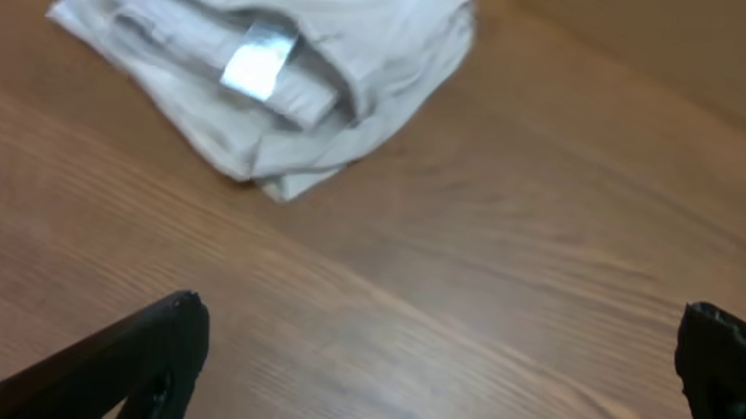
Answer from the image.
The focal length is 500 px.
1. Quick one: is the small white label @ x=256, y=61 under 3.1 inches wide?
yes
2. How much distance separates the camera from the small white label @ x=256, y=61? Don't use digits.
fifteen inches
